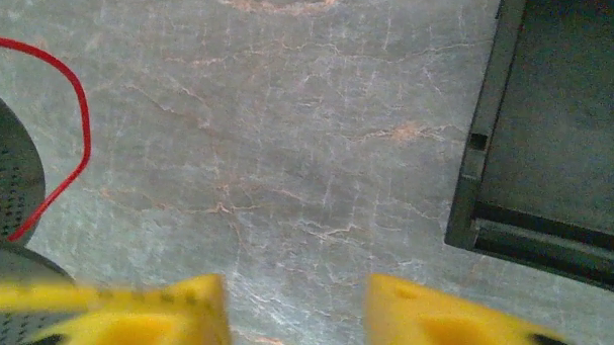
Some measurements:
Tell me the along-axis distance from the gripper's tips to the round dark grey perforated spool at (x=5, y=177).
5.3cm
side-to-side offset of the round dark grey perforated spool at (x=5, y=177) from fingertips
left 10.4cm
